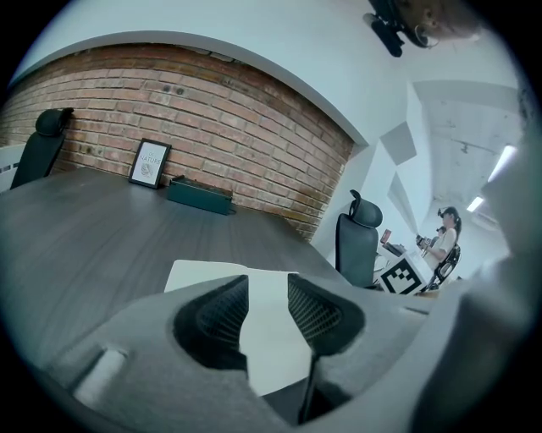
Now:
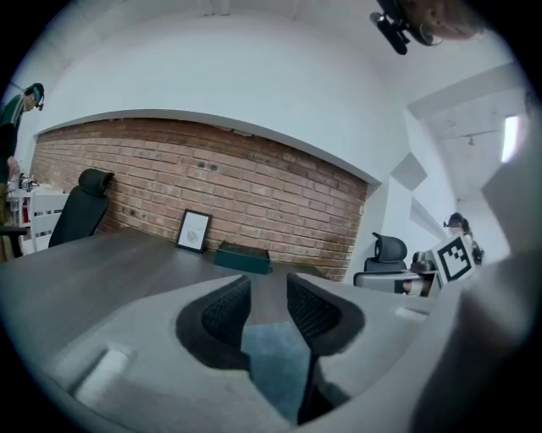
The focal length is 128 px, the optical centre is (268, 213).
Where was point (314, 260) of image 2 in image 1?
[285, 212]
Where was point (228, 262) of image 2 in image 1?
[183, 198]
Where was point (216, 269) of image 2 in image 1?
[168, 204]
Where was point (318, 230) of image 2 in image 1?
[293, 179]
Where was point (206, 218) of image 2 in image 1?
[163, 149]
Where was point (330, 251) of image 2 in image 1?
[303, 205]
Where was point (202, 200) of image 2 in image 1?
[162, 127]
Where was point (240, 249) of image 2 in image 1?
[199, 186]
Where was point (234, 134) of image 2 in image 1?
[211, 57]
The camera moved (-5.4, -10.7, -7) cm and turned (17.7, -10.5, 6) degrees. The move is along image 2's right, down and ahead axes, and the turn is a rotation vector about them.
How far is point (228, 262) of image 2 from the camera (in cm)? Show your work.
In image 1: (183, 198)
Lens distortion: too large to triangulate
Estimated depth ≈ 53.3 cm
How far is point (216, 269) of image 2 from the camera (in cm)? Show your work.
In image 1: (168, 204)
Lens distortion: too large to triangulate
Estimated depth ≈ 49.0 cm
